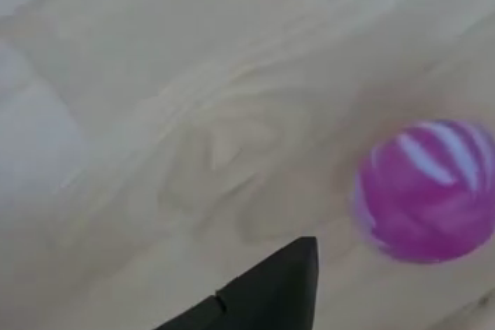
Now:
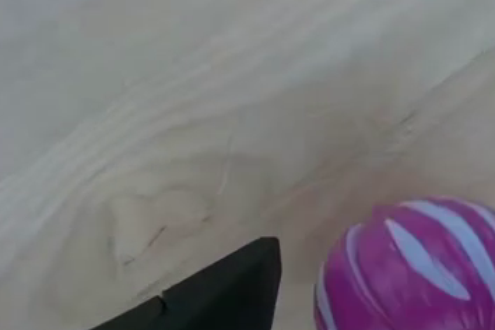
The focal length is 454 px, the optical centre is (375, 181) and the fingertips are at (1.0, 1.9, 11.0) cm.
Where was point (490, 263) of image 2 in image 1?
[472, 163]
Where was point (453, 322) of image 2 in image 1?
[447, 201]
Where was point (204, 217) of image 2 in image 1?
[275, 138]
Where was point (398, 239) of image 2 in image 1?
[409, 149]
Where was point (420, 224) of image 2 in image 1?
[424, 138]
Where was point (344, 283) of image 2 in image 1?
[372, 179]
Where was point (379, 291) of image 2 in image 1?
[396, 187]
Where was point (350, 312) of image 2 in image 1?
[376, 197]
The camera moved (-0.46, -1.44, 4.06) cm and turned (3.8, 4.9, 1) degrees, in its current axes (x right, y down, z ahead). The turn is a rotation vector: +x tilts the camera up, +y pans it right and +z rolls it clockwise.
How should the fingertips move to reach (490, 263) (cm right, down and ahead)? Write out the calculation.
Same point in image 1: (472, 163)
Lens distortion: small
Corrected for the turn = (472, 163) rotated by (-3.8, -4.9, -1) degrees = (432, 192)
Parallax in y = 192 - 263 = -71 px
Pixels from centre = 192 - 181 = 11 px
Depth = (focal length * move down - pixels from centre * move ahead) / parallax = (454 * (-1.44) - 11 * 4.06) / (-71) = (-653.76 - 44.66) / (-71) = -698.42 / (-71) = 9.8 cm
Right of the camera = (x - centre x) * depth / focal length = (490 - 375) * 9.8 / 454 = 2.5 cm
Down from the camera = (y - centre y) * depth / focal length = (263 - 181) * 9.8 / 454 = 1.8 cm
Offset = (right, down, depth) - fingertips = (2.5, 1.8, 9.8) - (1.0, 1.9, 11.0) = (1.5, -0.1, -1.2) cm
Would the fingertips close on that exact spot? yes
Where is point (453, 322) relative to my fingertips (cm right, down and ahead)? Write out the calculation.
Same point in image 1: (447, 201)
Lens distortion: small
Corrected for the turn = (447, 201) rotated by (-3.8, -4.9, -1) degrees = (408, 230)
Parallax in y = 230 - 322 = -92 px
Pixels from centre = 230 - 181 = 49 px
Depth = (focal length * move down - pixels from centre * move ahead) / parallax = (454 * (-1.44) - 49 * 4.06) / (-92) = (-653.76 - 198.94) / (-92) = -852.7 / (-92) = 9.3 cm
Right of the camera = (x - centre x) * depth / focal length = (453 - 375) * 9.3 / 454 = 1.6 cm
Down from the camera = (y - centre y) * depth / focal length = (322 - 181) * 9.3 / 454 = 2.9 cm
Offset = (right, down, depth) - fingertips = (1.6, 2.9, 9.3) - (1.0, 1.9, 11.0) = (0.6, 1.0, -1.7) cm
Would the fingertips close on that exact spot? yes
